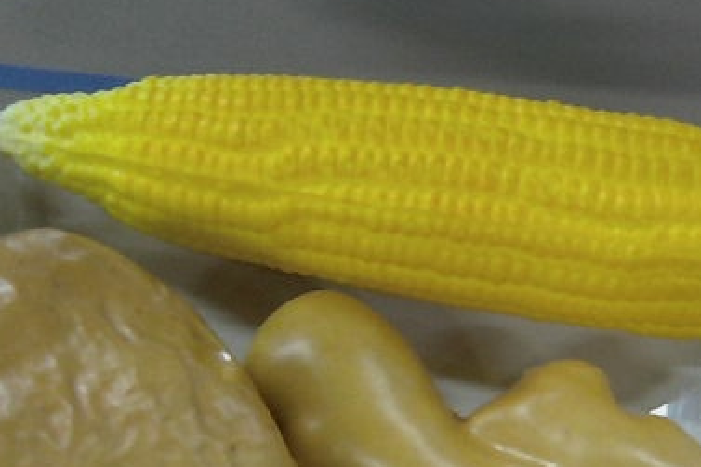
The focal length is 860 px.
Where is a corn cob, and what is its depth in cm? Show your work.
Position in the image: (536, 209)
Edge pixels: (421, 297), (452, 89)
Apparent span = sqrt((452 - 421)^2 + (297 - 89)^2) = 210 px
True span: about 4.6 cm
Distance = focal length * true span / apparent span = 860 * 4.6 / 210 = 18.8 cm
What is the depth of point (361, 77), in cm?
26.9
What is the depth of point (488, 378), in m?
0.216
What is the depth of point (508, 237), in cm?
18.2
